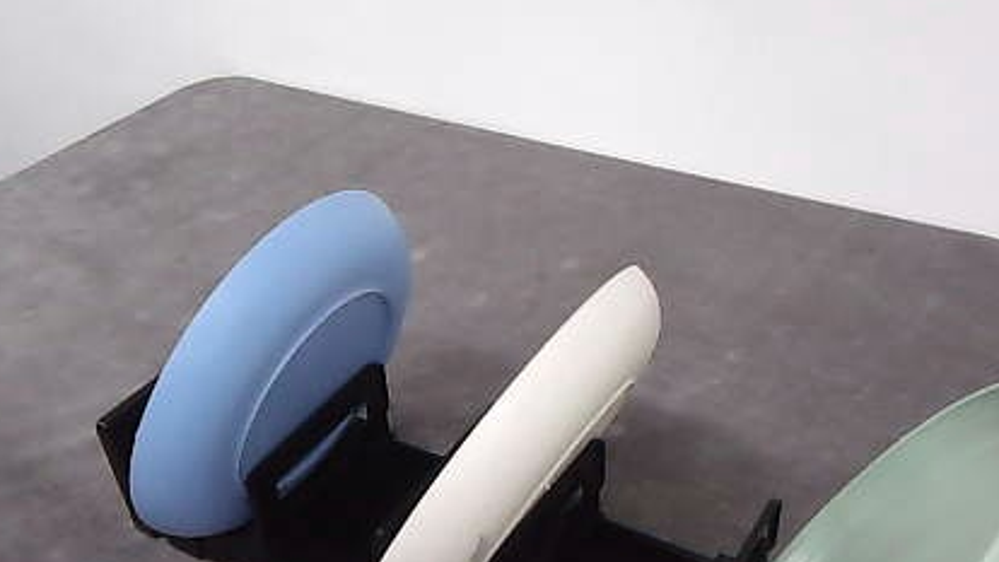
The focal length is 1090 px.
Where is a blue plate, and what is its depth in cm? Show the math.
Pixel: (310, 305)
Edge pixels: (137, 511), (392, 218)
Apparent size = sqrt((392 - 137)**2 + (511 - 218)**2) = 388 px
Real size ~ 18.4 cm
Depth = focal length * real size / apparent size = 1090 * 18.4 / 388 = 51.7 cm
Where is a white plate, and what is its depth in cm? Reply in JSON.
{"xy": [573, 387], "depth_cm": 40.2}
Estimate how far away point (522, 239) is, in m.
0.82
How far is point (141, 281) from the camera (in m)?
0.83
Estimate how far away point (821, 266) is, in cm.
74.2
